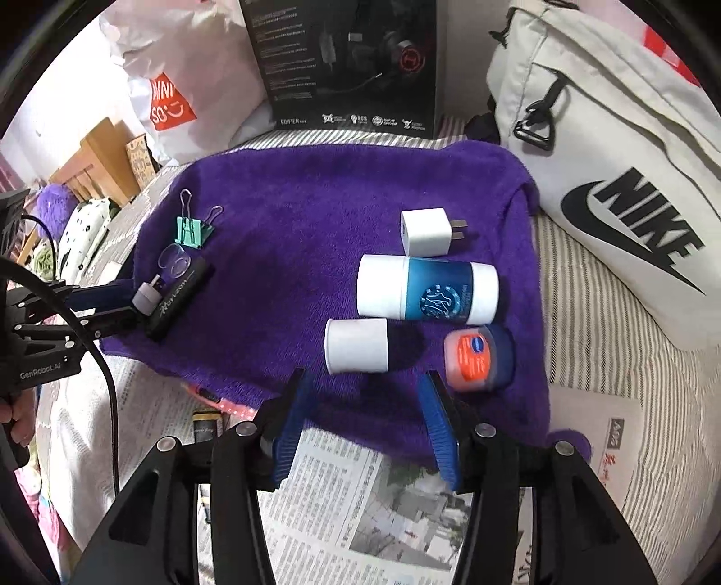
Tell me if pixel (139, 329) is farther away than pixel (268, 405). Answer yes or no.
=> yes
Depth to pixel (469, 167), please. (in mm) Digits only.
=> 191
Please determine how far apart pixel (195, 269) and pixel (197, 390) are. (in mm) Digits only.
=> 100
